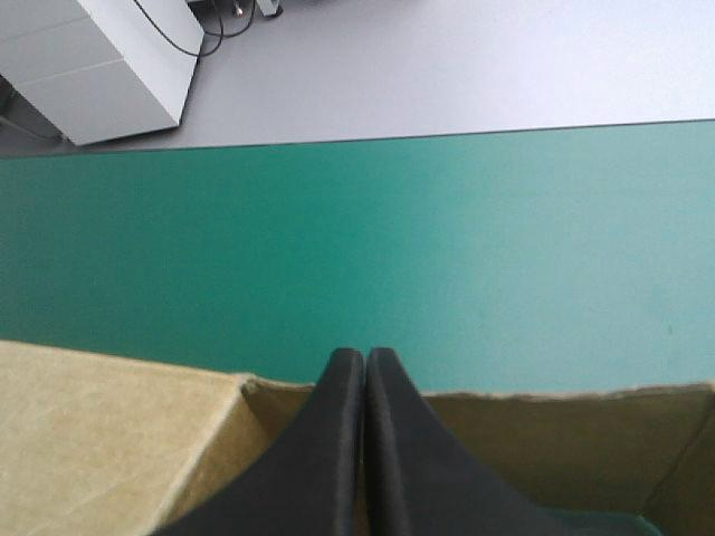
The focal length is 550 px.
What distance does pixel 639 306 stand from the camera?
30.2cm

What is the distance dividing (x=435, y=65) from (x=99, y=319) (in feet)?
4.019

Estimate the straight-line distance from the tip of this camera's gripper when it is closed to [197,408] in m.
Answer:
0.044

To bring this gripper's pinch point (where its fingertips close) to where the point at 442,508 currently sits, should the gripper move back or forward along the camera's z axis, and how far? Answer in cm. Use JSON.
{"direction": "back", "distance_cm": 5.8}

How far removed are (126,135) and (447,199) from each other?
1.685 meters

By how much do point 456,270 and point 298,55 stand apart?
1.493 meters

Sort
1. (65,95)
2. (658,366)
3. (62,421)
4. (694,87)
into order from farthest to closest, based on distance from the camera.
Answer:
(65,95), (694,87), (658,366), (62,421)

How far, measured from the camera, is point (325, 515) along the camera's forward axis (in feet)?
0.203

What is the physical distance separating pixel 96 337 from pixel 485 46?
126.2 centimetres

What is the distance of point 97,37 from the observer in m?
1.474

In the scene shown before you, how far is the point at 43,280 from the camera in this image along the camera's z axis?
17.59 inches

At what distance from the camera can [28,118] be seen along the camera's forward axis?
6.751ft

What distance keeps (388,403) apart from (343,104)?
1469mm

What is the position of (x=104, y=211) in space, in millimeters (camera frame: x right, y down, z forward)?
(-212, -26, 467)

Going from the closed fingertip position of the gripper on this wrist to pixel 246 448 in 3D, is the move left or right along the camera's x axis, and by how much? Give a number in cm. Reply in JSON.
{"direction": "left", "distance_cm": 2.9}

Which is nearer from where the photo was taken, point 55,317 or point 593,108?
point 55,317

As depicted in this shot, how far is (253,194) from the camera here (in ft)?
1.405

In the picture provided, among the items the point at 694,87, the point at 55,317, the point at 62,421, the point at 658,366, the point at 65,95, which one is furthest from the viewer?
the point at 65,95

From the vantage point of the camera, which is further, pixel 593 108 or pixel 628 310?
pixel 593 108

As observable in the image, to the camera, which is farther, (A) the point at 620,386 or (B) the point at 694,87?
(B) the point at 694,87

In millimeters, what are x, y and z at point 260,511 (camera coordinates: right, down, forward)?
(-11, 30, 62)

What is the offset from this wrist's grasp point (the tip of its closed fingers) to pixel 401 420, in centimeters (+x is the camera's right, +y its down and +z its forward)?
(0.6, -0.4, -3.5)

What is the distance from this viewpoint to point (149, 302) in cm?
40.4

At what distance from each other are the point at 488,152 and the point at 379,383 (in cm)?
30.8

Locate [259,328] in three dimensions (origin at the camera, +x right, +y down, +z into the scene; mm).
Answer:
(-64, 58, 365)

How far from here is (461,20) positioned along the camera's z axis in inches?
58.69

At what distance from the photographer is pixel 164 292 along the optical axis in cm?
40.4
